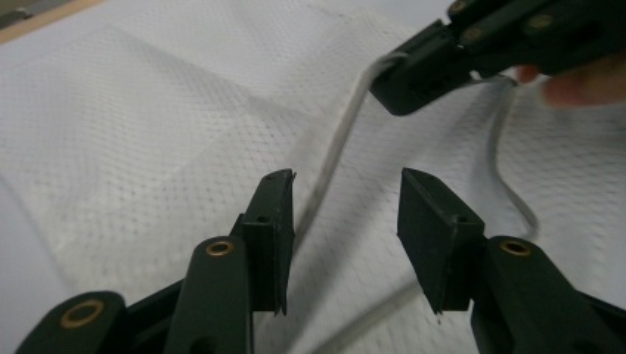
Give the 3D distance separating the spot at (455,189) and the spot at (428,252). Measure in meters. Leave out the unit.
0.098
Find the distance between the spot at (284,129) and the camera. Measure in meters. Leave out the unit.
0.202
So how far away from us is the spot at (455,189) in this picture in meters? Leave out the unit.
0.169
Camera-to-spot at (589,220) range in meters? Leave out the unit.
0.157
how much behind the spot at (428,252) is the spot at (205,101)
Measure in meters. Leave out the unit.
0.140
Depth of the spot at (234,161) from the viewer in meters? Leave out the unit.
0.189
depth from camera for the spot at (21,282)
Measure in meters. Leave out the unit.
0.153
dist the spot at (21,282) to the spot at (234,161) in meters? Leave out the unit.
0.117
